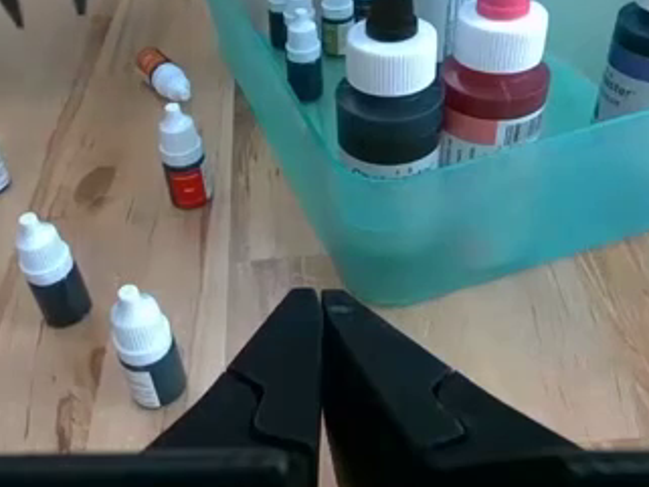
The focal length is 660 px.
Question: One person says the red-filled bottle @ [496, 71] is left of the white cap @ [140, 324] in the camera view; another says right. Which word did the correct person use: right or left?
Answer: right

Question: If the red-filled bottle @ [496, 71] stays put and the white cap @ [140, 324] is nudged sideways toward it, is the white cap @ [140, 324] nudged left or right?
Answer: right

